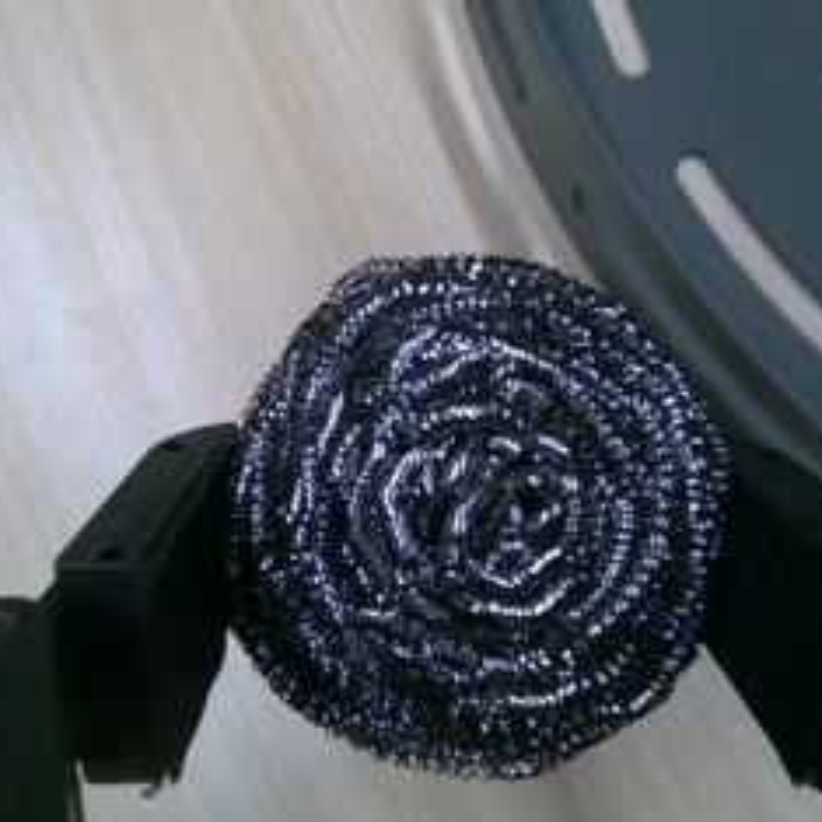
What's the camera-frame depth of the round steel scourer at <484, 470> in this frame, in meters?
0.079 m
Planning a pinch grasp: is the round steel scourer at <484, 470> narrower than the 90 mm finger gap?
yes
